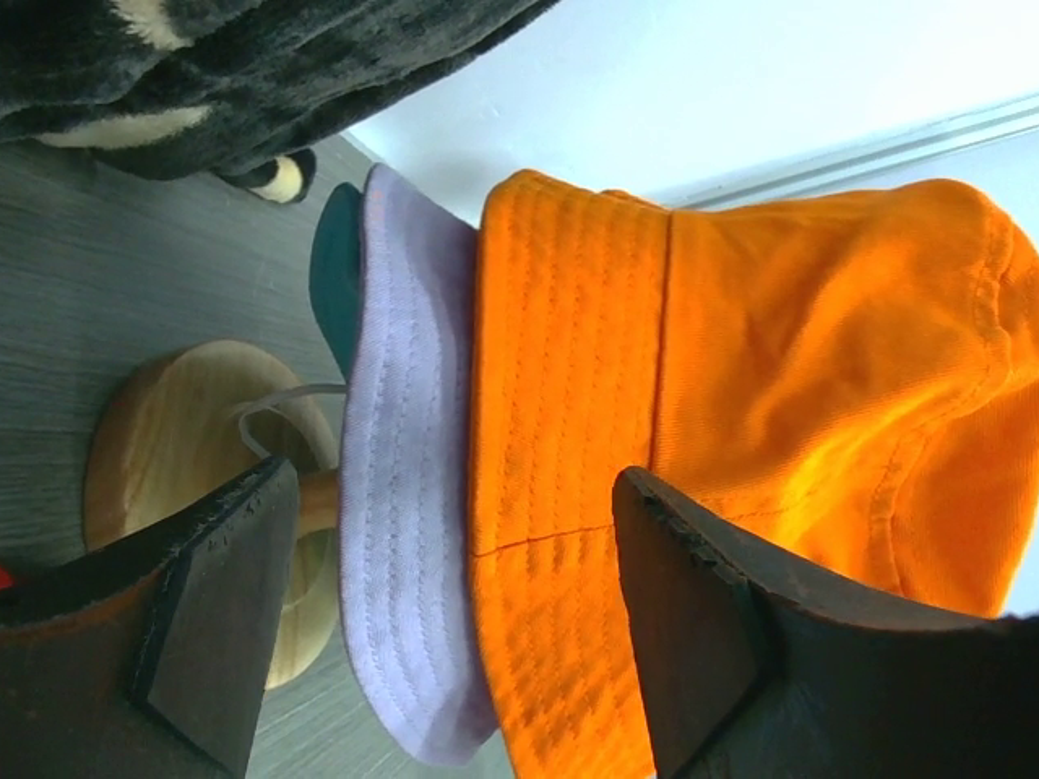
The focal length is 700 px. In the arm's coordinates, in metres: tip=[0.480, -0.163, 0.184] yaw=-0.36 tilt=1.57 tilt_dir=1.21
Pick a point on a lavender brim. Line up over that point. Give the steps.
Lavender brim: at (398, 536)
Going straight down, the gripper lands at: (355, 502)
Gap right in the picture ≈ 0.015 m
Gap up in the picture ≈ -0.001 m
Picture right, in the arm's axes = (cos(yaw), sin(yaw)) = (cos(-0.36), sin(-0.36)) = (0.936, -0.352)
Picture up, in the arm's axes = (-sin(yaw), cos(yaw)) = (0.352, 0.936)
Move = gap right × picture right + gap up × picture up = 0.015 × (0.936, -0.352) + (-0.001) × (0.352, 0.936) = (0.014, -0.006) m
Goal = tip + move = (0.480, -0.163) + (0.014, -0.006) = (0.494, -0.169) m
Distance to move = √(0.014² + (-0.006)²) = 0.015 m
Already lined up (within 0.02 m)? 0.015 < 0.02, so yes
